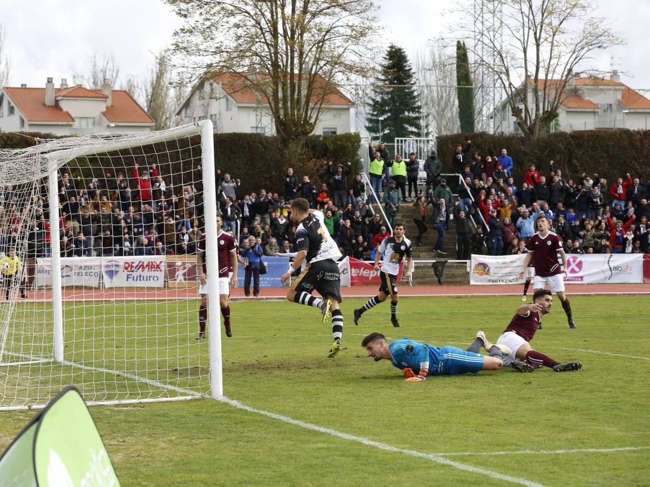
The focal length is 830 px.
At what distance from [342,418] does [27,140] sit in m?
30.7

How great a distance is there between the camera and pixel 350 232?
29846 mm

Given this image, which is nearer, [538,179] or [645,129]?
[538,179]

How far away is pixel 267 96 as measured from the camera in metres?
37.7

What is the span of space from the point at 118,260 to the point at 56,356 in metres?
12.0

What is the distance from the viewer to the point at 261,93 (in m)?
37.6

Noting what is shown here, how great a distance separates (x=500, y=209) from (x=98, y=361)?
22.3 metres

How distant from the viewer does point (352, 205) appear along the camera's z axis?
31596mm

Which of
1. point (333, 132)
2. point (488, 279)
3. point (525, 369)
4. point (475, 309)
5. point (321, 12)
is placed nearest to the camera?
point (525, 369)

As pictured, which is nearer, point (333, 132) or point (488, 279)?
point (488, 279)

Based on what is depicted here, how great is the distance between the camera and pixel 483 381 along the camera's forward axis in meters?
9.51

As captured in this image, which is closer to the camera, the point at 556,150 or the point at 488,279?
the point at 488,279

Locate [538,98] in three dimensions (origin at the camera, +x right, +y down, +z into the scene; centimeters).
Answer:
(1133, -771, 4387)

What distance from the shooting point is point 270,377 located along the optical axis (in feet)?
32.6

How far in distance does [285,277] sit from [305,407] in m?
3.38

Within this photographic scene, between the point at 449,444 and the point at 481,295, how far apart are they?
19550 mm

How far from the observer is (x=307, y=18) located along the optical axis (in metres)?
36.3

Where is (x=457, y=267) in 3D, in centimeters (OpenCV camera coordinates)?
(478, 85, 2987)

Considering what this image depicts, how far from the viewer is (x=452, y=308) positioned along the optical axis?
68.3 ft

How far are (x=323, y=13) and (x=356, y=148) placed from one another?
6.20m

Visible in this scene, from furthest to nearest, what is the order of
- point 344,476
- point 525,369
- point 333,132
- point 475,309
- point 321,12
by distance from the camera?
point 333,132, point 321,12, point 475,309, point 525,369, point 344,476

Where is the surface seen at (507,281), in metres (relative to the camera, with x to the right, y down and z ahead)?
(6.48, 1.34, 29.34)

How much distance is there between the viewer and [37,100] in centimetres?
6620
